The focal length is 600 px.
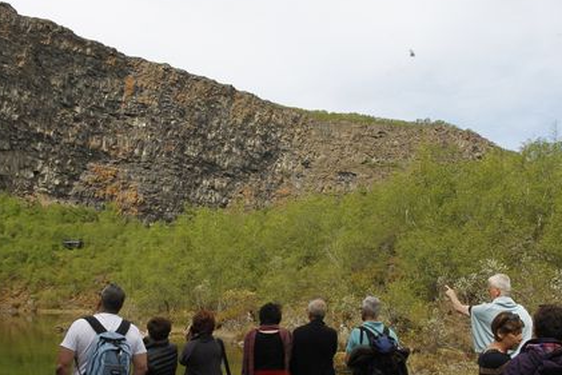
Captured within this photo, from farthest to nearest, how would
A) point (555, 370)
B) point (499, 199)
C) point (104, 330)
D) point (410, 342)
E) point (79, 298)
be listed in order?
point (79, 298)
point (499, 199)
point (410, 342)
point (104, 330)
point (555, 370)

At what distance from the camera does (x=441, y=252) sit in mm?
26956

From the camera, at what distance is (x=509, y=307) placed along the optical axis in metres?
5.55

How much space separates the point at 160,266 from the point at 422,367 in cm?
3375

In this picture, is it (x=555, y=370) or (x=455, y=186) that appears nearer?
(x=555, y=370)

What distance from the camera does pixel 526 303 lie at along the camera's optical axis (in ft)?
67.8

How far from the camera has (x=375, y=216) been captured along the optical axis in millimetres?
36761

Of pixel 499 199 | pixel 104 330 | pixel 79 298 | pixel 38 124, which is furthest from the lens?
pixel 38 124

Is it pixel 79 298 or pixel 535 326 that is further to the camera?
pixel 79 298

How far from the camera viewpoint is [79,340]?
4.82 meters

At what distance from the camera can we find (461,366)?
20.0 meters

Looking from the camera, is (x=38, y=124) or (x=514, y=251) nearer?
(x=514, y=251)

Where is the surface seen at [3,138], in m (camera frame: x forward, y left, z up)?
(76.99, 35.11, 6.13)

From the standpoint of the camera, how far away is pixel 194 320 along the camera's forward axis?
603 cm

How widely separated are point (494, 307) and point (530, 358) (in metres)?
1.89

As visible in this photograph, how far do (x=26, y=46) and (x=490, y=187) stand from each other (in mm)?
67171

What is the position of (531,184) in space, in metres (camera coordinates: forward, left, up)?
(32.33, -13.67, 0.12)

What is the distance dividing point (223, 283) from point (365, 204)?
13.0m

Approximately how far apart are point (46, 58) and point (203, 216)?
34737 millimetres

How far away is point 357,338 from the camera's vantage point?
19.6 feet

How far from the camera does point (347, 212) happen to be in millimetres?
44578

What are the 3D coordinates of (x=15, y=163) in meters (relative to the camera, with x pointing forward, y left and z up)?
(77.86, 34.10, 2.97)

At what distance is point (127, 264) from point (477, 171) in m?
39.0
